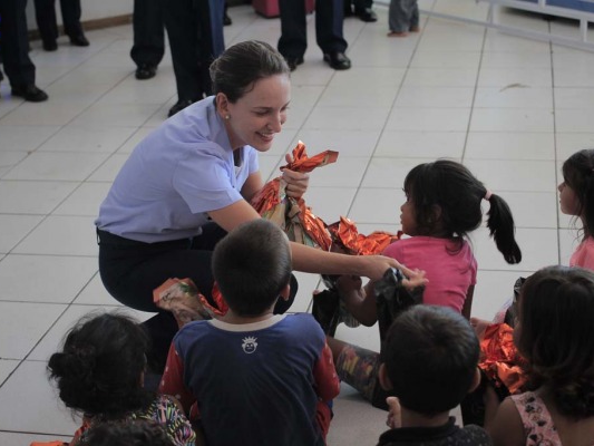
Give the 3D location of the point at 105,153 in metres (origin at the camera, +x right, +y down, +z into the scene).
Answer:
(-0.90, -0.33, 4.28)

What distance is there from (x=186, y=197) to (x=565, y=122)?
8.44ft

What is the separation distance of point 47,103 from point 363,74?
1.78 m

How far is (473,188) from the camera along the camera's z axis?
7.28 ft

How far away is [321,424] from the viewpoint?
2041 millimetres

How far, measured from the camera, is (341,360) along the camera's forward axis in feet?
7.67

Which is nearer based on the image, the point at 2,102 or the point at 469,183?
the point at 469,183

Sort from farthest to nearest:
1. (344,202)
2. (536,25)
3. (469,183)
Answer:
(536,25) → (344,202) → (469,183)

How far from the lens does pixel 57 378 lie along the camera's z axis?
1959mm

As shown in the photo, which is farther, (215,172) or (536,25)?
(536,25)

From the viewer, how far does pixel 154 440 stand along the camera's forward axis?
4.82ft

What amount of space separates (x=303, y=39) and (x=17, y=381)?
3389 mm

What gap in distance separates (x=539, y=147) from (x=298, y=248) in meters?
2.11

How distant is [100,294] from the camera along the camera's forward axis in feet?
9.82

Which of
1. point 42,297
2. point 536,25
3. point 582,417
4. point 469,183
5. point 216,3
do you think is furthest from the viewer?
point 536,25

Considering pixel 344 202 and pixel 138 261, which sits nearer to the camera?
pixel 138 261

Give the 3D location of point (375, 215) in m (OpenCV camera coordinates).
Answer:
(0.29, -0.03, 3.44)

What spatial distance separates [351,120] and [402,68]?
0.96 metres

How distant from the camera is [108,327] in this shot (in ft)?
5.98

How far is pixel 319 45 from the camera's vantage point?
18.0ft

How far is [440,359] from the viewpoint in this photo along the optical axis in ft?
5.08

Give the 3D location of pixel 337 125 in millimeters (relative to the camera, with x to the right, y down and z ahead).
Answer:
(196, -477, 4476)

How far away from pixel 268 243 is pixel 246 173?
755 millimetres
